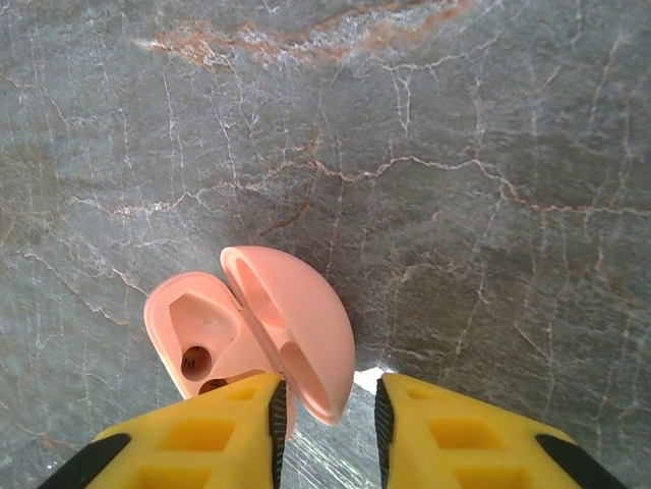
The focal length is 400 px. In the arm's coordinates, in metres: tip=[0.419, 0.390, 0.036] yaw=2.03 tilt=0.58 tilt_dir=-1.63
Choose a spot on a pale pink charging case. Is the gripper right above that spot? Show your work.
Pale pink charging case: at (290, 321)
Where the gripper would land: (331, 391)
Gap right in the picture ~ -0.004 m
Gap up in the picture ~ 0.020 m
Picture right, in the arm's axes = (cos(yaw), sin(yaw)) = (cos(2.03), sin(2.03)) = (-0.443, 0.896)
Picture up, in the arm's axes = (-sin(yaw), cos(yaw)) = (-0.896, -0.443)
Move = gap right * picture right + gap up * picture up = -0.004 * (-0.443, 0.896) + 0.020 * (-0.896, -0.443) = (-0.016, -0.012) m
Target = tip + move = (0.419, 0.390) + (-0.016, -0.012) = (0.403, 0.378) m
Distance to move = sqrt((-0.016)**2 + (-0.012)**2) = 0.02000 m
Lined up (within 0.02 m)? 0.02000 >= 0.02, so no
